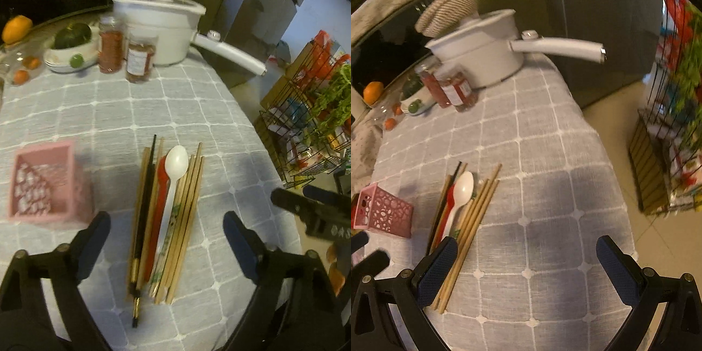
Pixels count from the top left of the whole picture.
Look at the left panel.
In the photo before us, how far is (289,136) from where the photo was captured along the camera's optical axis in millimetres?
437

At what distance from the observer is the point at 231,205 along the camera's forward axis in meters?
0.26

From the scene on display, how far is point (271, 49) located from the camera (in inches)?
29.55

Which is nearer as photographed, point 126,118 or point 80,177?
point 80,177

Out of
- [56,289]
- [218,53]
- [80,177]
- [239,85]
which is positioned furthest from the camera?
[239,85]

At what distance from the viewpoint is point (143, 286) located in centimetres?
18.0

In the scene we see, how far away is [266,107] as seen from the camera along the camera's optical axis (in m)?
0.94

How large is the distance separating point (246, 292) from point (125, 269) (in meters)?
0.20

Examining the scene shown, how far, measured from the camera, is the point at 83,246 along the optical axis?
0.231 feet

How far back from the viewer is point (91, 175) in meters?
0.22

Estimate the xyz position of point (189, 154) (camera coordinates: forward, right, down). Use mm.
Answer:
(279, 24, -35)

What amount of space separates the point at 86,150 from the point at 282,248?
0.39 meters

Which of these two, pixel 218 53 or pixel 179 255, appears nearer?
pixel 179 255

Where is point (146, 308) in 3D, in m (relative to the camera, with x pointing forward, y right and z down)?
(0.169, -0.035, 0.180)

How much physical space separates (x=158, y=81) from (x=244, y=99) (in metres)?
0.82

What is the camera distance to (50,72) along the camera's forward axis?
271 millimetres

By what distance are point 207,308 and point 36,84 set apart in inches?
22.48
